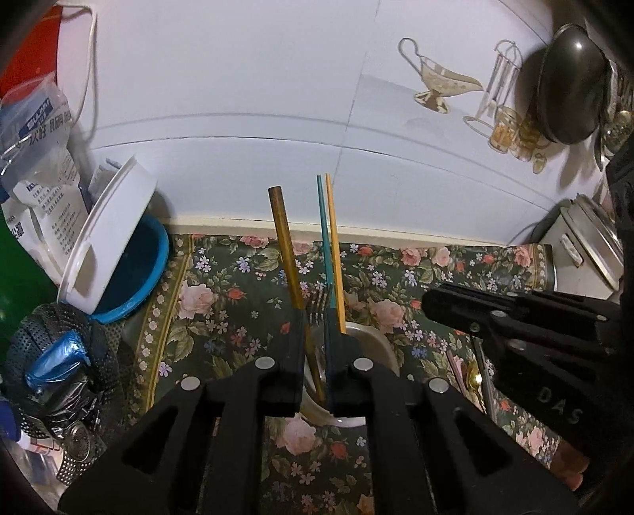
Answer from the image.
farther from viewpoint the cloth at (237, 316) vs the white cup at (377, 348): The cloth.
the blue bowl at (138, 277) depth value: 274 mm.
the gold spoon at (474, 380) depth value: 257 mm.
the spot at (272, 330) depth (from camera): 285 mm.
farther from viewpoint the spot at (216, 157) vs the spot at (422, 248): The spot at (422, 248).
